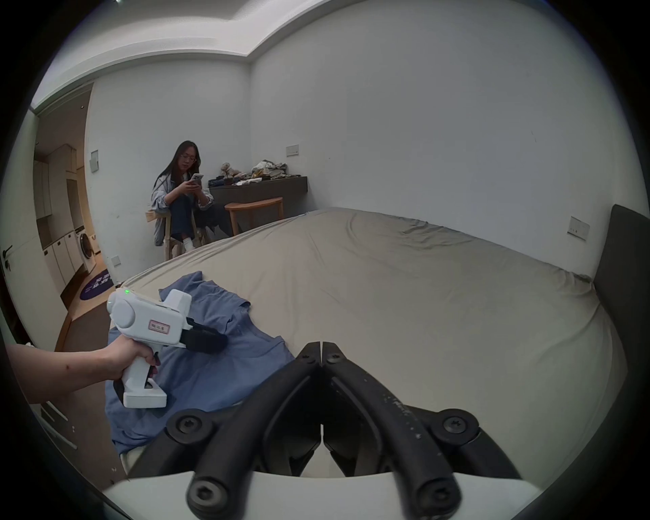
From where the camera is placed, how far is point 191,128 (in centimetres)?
135.6

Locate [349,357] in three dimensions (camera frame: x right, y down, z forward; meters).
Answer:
(0.046, 0.178, 0.322)

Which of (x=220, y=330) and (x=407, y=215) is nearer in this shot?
(x=220, y=330)

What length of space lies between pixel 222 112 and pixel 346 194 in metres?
1.741

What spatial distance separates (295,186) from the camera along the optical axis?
4.985 ft

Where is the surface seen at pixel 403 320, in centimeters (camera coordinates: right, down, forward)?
(17.6, 13.5, 39.9)

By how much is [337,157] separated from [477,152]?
0.949m

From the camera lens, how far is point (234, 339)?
35.2cm

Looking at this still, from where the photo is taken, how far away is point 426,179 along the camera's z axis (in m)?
0.958

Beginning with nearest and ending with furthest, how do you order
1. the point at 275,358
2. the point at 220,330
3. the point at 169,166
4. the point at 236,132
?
the point at 275,358 → the point at 220,330 → the point at 169,166 → the point at 236,132

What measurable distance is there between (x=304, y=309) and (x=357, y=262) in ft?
0.932

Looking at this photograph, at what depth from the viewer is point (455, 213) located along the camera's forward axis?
91.2cm

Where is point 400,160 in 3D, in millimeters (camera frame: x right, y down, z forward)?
(461, -610, 1013)

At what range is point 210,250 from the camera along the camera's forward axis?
2.603 ft

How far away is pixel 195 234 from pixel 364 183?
1295mm

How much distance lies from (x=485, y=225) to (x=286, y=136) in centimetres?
173.3

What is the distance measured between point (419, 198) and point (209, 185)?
1976 millimetres

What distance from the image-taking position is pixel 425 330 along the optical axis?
36.3 centimetres

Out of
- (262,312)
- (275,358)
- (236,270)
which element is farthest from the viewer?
(236,270)

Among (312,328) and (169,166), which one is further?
(169,166)

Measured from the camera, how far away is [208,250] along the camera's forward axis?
802mm

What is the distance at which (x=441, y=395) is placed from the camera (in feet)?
0.744

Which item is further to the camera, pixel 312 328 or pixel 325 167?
pixel 325 167
